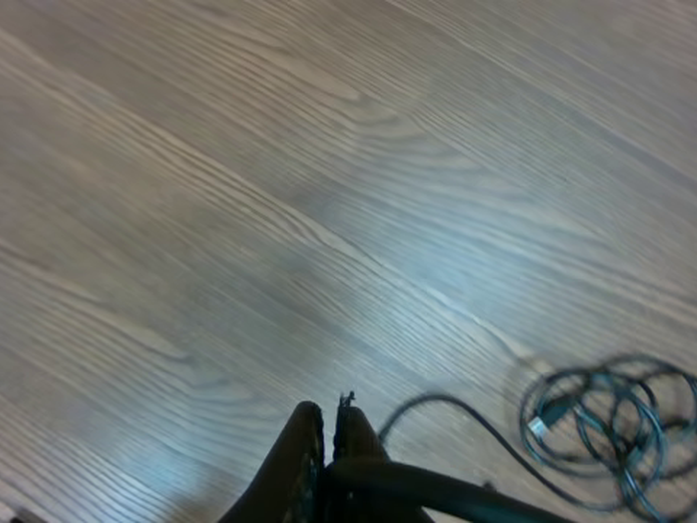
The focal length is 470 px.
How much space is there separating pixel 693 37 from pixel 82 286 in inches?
24.05

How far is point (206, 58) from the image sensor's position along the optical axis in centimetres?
42.9

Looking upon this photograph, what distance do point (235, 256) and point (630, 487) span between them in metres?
0.414

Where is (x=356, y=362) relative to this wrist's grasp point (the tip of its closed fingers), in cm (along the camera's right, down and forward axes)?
(1.0, 5.7, 33.0)

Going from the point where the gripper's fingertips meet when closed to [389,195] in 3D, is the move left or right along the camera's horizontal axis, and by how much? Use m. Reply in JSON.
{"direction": "right", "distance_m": 0.041}

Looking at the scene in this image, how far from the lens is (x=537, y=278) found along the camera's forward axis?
43.3 cm

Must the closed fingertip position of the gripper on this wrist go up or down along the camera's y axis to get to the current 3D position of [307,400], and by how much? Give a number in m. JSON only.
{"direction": "down", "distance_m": 0.091}

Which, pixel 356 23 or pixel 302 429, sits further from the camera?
pixel 356 23

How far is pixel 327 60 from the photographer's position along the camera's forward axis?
0.433 m

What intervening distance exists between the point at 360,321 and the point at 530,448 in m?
0.190

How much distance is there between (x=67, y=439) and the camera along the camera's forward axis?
0.415 meters

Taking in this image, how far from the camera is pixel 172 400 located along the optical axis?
0.419 meters

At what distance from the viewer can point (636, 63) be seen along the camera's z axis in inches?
17.47

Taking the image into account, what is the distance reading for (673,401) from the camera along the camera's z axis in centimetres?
43.4

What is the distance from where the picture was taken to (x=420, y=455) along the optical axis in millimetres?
425

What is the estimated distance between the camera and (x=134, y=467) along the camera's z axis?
0.416m

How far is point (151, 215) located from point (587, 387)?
424mm

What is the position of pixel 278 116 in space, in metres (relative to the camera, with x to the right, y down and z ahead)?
(-0.065, -0.132, 0.430)

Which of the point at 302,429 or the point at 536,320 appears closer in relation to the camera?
the point at 302,429

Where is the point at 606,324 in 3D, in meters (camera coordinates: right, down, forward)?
(0.234, 0.057, 0.434)

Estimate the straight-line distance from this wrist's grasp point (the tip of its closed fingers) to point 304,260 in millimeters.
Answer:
335

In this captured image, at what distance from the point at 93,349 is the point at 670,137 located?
0.564 metres

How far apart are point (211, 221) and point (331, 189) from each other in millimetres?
113

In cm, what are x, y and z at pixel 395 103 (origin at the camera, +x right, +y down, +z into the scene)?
(4.3, -14.5, 43.4)
